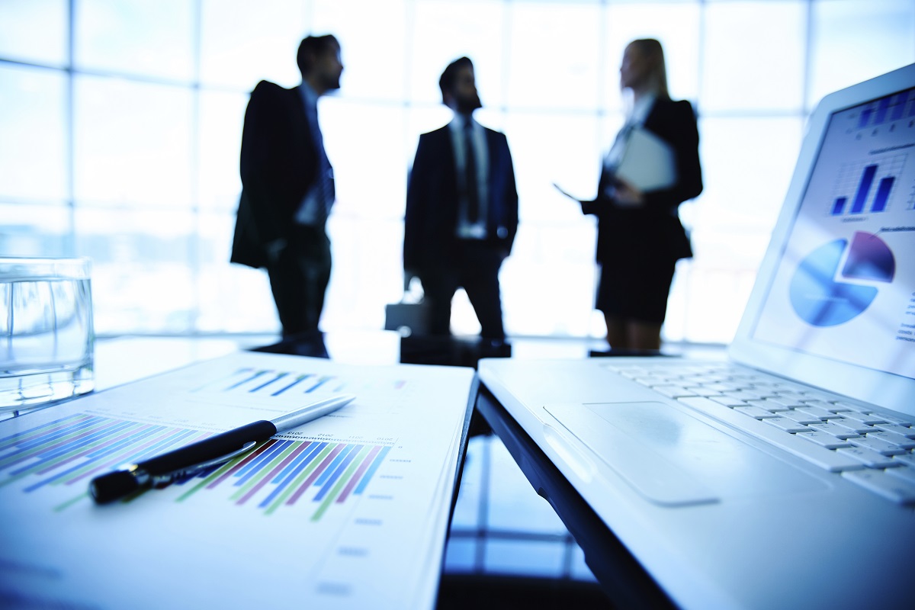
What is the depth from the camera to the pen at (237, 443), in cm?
22.1
